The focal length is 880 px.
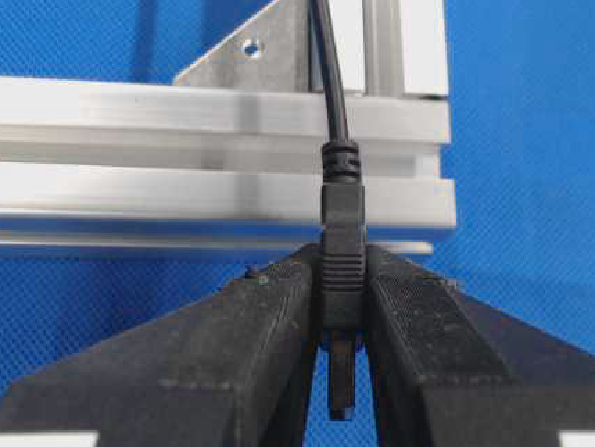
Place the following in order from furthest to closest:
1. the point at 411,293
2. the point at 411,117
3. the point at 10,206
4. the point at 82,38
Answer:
the point at 82,38 > the point at 411,117 > the point at 10,206 > the point at 411,293

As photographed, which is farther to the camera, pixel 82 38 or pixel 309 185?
pixel 82 38

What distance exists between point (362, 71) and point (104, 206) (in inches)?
2.55

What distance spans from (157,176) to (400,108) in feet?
0.182

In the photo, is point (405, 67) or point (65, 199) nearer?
point (65, 199)

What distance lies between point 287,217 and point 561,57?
3.94 inches

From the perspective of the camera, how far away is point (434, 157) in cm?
20.0

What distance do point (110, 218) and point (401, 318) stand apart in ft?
0.296

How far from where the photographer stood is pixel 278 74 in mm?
202

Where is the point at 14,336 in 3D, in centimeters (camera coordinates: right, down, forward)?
(-6.1, 2.4, 19.1)

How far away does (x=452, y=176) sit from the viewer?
219 millimetres

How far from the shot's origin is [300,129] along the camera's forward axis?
0.191 metres

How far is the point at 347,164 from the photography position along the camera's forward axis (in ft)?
0.517

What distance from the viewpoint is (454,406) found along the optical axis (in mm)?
71

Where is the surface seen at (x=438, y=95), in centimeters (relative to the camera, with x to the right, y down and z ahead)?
(3.2, -2.9, 19.7)

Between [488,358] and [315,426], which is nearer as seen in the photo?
[488,358]

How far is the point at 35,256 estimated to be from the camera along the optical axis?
197 mm

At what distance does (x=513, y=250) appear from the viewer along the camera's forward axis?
0.215 meters

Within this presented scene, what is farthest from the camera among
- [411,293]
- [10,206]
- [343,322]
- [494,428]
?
[10,206]

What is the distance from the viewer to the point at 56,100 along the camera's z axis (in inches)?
7.17

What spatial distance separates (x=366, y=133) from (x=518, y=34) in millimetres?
70

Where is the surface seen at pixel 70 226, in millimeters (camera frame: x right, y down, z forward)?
(-47, 1, 183)

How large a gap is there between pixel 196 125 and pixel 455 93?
75 mm
